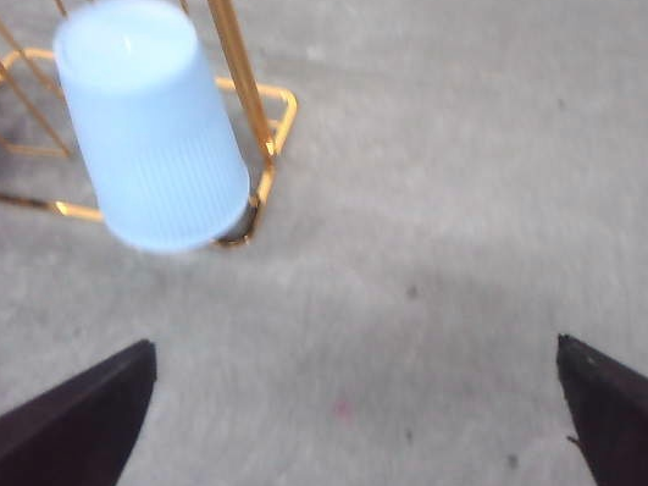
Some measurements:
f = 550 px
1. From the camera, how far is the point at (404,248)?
approx. 13.4 inches
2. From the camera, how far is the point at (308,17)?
approx. 17.3 inches
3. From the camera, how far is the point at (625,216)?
approx. 13.3 inches
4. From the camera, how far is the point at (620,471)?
approx. 3.4 inches
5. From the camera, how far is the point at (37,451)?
approx. 3.1 inches
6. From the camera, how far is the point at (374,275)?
approx. 13.1 inches
